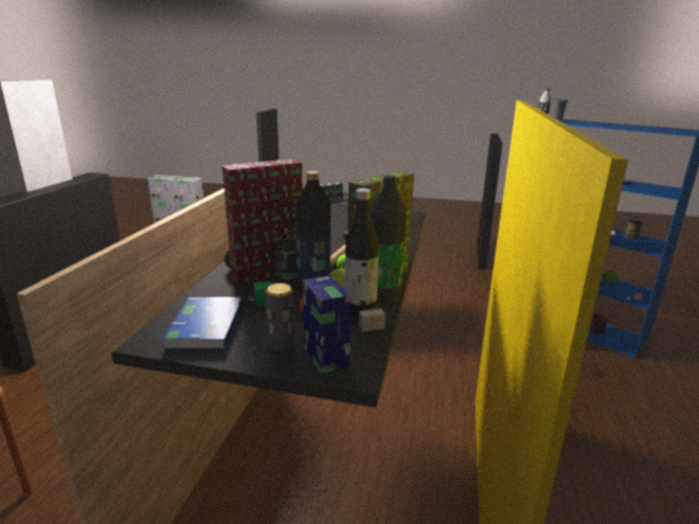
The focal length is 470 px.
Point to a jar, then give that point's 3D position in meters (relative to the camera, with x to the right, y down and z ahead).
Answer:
(287, 260), at (-0.165, -0.003, 1.238)

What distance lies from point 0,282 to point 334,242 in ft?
5.546

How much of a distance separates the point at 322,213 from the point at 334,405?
1.291m

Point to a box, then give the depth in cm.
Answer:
(326, 323), 86.8 cm

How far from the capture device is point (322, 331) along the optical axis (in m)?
0.871

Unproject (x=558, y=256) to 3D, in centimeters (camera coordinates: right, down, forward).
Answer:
(37.6, -1.0, 85.0)

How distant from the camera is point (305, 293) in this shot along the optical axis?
919 mm

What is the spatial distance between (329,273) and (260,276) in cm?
21.8

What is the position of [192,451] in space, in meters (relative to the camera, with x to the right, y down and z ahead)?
(-0.569, 0.684, 1.697)

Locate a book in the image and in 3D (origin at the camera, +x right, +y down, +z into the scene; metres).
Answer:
[203,323], at (-0.320, 0.135, 1.024)

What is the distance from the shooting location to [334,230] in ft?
5.544

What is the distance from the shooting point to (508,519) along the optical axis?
1.097 meters

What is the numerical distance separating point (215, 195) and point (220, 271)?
44.3cm

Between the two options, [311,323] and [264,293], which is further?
[264,293]

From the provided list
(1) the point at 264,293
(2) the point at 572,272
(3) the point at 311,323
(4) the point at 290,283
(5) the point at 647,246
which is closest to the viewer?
(2) the point at 572,272

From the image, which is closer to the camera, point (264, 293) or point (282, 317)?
point (282, 317)

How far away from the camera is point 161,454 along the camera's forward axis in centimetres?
150.1

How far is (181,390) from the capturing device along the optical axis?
1.580 m

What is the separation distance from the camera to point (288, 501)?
169.6cm

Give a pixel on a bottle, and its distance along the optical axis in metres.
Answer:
[391,239], 1.114 metres

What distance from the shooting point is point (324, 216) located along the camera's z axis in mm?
1144
